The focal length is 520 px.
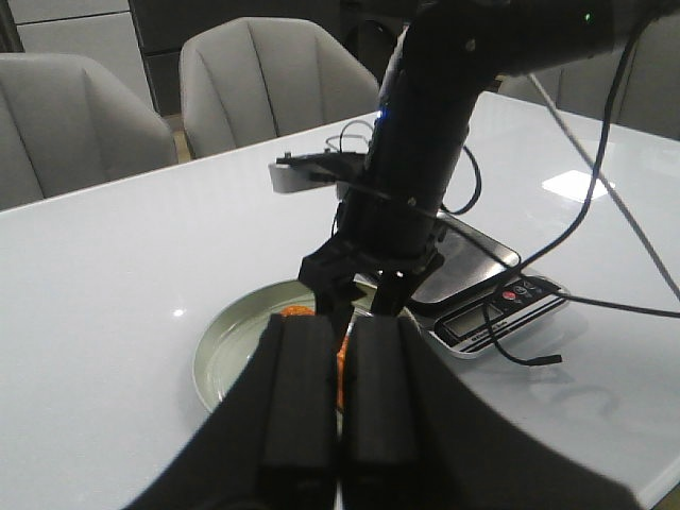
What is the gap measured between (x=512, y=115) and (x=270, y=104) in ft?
1.897

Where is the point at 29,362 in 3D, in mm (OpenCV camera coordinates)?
(-295, 124, 497)

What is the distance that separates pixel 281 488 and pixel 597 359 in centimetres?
45.2

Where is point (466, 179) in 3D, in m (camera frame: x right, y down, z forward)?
(0.188, -0.078, 0.779)

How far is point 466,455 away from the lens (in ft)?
0.226

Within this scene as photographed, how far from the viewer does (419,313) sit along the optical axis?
0.481m

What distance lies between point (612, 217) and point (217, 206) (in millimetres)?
528

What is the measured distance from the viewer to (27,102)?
1016mm

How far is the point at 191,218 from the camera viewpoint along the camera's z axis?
0.727 metres

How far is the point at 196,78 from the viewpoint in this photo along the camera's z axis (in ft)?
3.741

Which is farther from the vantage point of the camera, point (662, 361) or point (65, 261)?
point (65, 261)

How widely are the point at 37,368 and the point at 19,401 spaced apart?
39 millimetres

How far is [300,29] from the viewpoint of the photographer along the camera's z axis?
1.272 meters

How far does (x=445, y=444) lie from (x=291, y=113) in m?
1.268

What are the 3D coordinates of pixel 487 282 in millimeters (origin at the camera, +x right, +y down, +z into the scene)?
(142, 49, 506)

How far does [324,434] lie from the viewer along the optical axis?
3.06 inches

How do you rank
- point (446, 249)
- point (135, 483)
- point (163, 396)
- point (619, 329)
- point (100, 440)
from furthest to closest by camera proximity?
point (446, 249), point (619, 329), point (163, 396), point (100, 440), point (135, 483)

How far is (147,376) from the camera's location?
468 mm

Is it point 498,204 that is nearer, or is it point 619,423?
point 619,423

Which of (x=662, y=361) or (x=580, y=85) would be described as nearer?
(x=662, y=361)

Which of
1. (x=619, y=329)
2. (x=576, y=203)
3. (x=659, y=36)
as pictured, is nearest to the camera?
(x=619, y=329)

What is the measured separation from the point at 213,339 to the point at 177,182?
429mm

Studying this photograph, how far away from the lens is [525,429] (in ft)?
1.301
